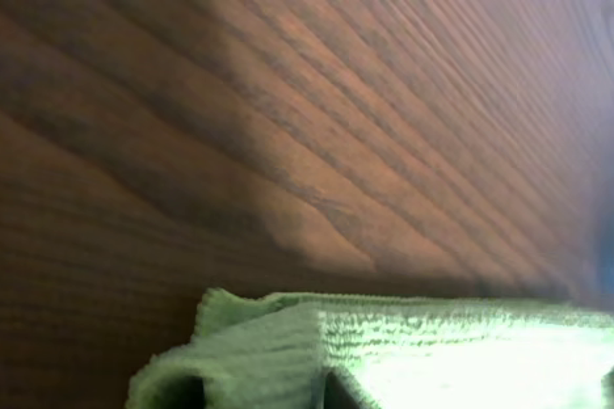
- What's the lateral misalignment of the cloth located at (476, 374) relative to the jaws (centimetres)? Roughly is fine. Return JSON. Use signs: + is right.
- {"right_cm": 8}
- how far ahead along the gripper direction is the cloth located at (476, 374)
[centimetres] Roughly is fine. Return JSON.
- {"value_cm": 6}
